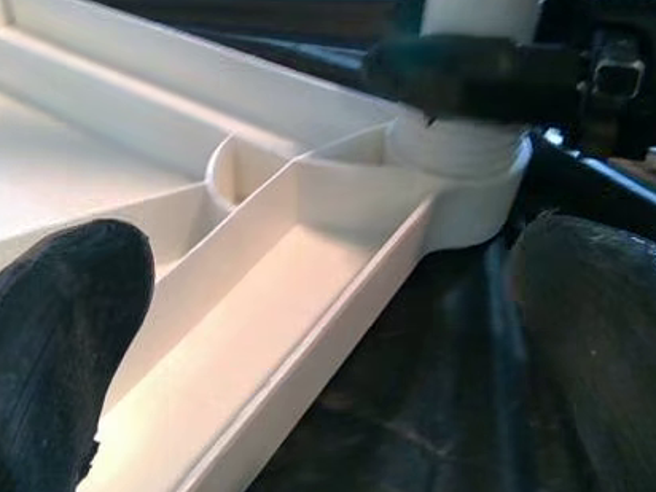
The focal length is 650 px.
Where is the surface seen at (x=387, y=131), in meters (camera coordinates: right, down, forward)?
(0.022, -0.041, 0.231)

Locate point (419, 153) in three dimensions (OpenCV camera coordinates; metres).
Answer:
(0.031, -0.031, 0.219)

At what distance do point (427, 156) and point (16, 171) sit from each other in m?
0.17

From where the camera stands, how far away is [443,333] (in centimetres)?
21.6

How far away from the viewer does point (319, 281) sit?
0.22 metres

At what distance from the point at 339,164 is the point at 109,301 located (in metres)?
0.15

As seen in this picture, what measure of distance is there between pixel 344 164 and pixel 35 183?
4.94 inches

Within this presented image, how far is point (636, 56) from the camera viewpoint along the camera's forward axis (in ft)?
0.57

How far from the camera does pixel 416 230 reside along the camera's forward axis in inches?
8.44

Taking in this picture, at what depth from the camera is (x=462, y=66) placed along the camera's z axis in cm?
18.7

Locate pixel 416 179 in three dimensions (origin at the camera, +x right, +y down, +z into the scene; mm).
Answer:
(31, -23, 225)

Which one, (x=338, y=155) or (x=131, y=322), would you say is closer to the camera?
(x=131, y=322)

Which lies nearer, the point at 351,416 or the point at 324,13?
the point at 351,416

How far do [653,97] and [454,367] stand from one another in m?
0.10

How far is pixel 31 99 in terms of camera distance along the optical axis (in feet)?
0.94

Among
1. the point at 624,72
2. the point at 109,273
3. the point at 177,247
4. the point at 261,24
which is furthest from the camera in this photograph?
the point at 261,24

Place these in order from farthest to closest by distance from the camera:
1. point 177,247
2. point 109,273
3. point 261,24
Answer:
1. point 261,24
2. point 177,247
3. point 109,273

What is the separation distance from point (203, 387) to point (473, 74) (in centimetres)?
12.0

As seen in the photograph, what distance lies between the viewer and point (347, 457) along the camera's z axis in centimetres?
18.5

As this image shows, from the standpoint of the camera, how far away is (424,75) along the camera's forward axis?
193 mm

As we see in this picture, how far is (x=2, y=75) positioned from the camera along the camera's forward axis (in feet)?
0.96

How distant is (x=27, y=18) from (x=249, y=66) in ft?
0.48

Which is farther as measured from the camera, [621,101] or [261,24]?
[261,24]
